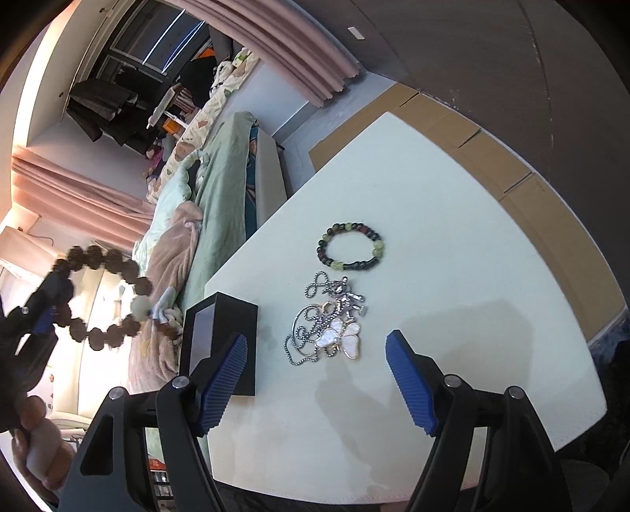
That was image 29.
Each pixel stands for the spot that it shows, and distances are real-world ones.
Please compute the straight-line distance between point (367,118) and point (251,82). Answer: 87 cm.
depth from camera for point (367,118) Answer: 105 cm.
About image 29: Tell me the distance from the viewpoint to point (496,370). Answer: 11 cm.
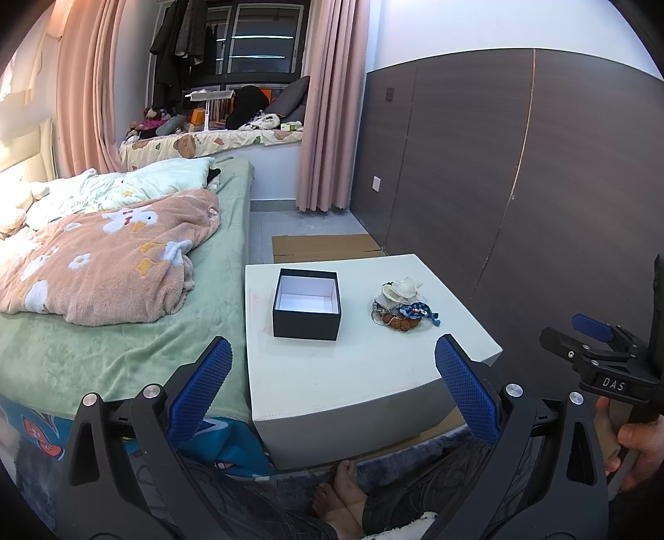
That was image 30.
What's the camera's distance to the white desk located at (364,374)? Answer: 36 cm.
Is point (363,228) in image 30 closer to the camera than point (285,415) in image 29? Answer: Nope.
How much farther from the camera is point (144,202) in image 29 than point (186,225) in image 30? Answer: 113 cm.
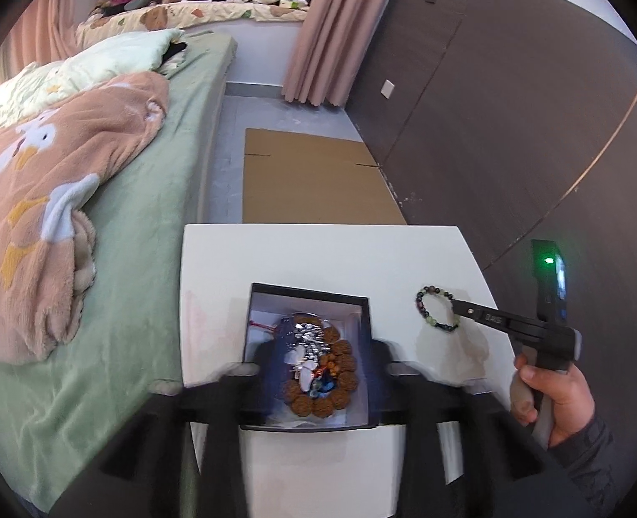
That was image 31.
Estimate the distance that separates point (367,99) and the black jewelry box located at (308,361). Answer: 156 cm.
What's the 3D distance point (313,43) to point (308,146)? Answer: 65 cm.
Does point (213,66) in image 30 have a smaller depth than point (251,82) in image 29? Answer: Nope.
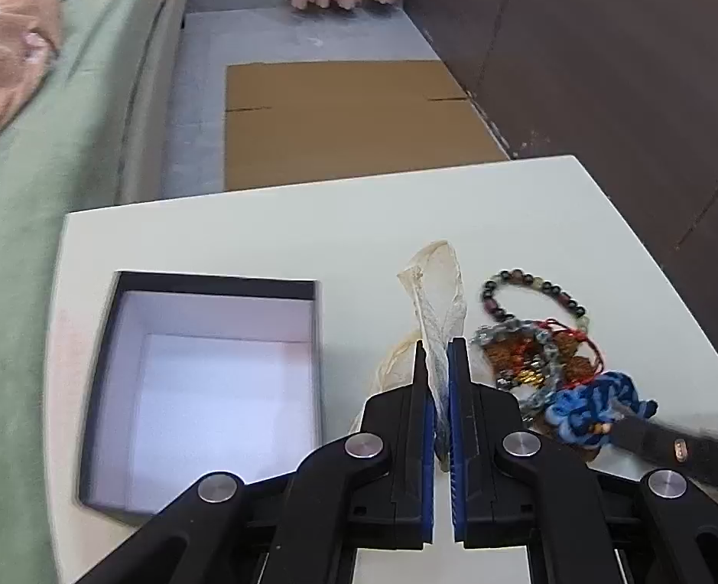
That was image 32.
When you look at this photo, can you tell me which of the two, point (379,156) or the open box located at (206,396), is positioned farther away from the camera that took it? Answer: Point (379,156).
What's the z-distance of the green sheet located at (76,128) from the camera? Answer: 39 cm.
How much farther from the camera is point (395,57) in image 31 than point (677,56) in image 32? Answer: 45 cm.
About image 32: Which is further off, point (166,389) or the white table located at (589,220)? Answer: The white table located at (589,220).
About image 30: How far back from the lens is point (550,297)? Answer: 55 cm.
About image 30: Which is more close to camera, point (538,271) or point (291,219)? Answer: Point (538,271).
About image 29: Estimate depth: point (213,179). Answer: 79 cm.
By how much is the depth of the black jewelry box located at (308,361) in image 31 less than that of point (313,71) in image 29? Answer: 93 cm.
